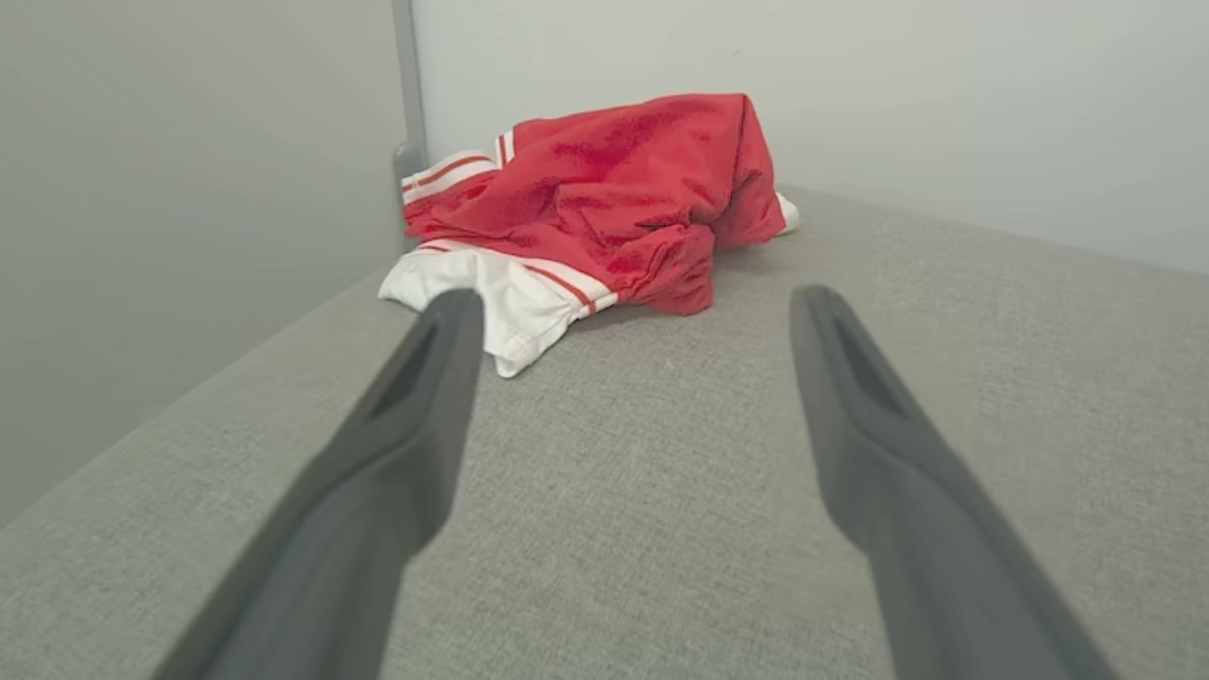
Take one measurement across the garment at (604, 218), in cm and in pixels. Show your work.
Physical size ≈ 21.9 cm
Edge pixels: (381, 296), (770, 162)
Size in pixels = √((770 − 381)² + (296 − 162)²) = 411 px
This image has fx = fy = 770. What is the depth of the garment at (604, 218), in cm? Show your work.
Distance from the camera = focal length × physical size / size in pixels = 770 × 21.9 / 411 = 41.0 cm
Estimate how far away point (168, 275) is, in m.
0.710
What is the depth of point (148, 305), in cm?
70.1
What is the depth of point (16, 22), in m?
0.552
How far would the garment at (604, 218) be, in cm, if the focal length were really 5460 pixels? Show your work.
Distance from the camera = focal length × physical size / size in pixels = 5460 × 21.9 / 411 = 290.9 cm
